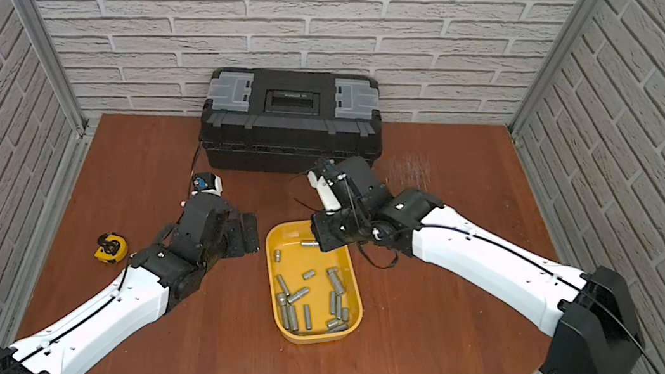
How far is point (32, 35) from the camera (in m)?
1.023
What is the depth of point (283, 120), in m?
0.998
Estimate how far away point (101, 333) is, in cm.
48.8
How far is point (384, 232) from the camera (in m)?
0.590
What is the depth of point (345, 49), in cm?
109.9
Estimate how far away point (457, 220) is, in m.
0.564
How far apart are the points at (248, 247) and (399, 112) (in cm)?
67.4
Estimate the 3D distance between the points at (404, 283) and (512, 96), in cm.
61.5
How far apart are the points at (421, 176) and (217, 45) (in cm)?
59.0
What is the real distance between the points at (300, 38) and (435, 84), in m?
0.375
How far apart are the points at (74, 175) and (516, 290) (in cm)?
100.7
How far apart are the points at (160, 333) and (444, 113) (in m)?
0.909
